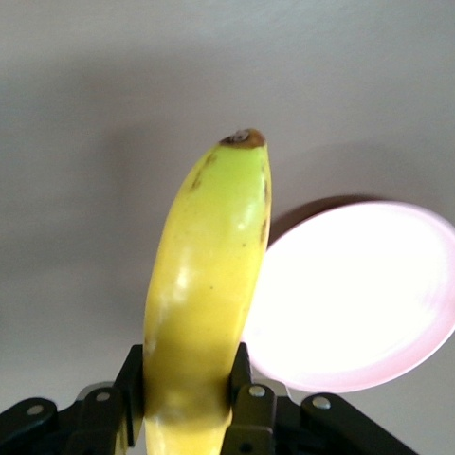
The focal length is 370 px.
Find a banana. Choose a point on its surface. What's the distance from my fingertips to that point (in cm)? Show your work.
Where the fingertips would meet: at (188, 362), depth ≈ 16.4 cm
Banana: at (213, 242), depth ≈ 12.4 cm
Forward = object depth - fingertip depth = 12.4 - 16.4 = -4.0 cm
Right of the fingertips ≈ 1.1 cm
Down from the fingertips ≈ -5.5 cm
Total distance = √(forward² + right² + down²) = √((-4.0)² + 1.1² + (-5.5)²) = 6.9 cm
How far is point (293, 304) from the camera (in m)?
0.322
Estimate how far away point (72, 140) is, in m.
0.259
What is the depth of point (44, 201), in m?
0.279
